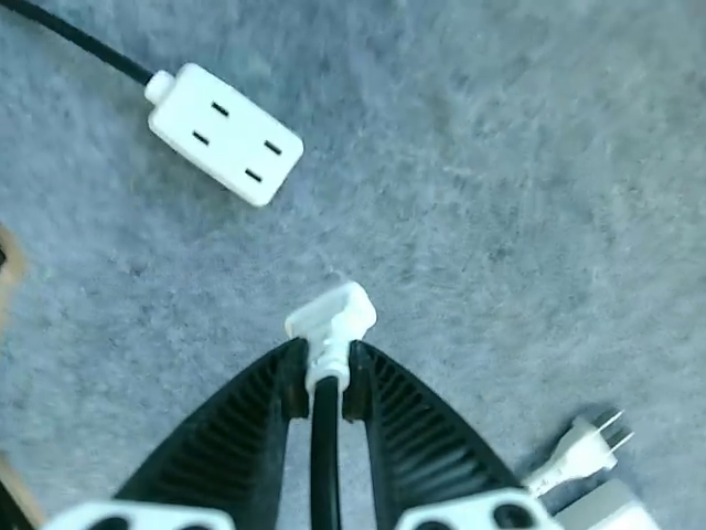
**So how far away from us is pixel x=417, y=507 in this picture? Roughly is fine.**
~8 centimeters

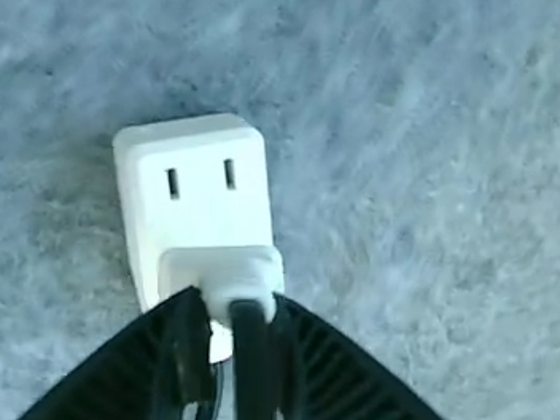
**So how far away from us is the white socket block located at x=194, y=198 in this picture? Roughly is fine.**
~15 centimeters

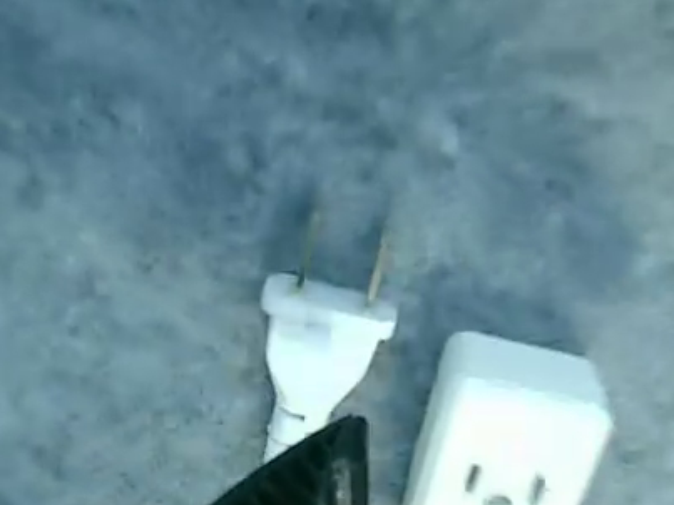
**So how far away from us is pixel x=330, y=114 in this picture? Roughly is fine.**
~13 centimeters

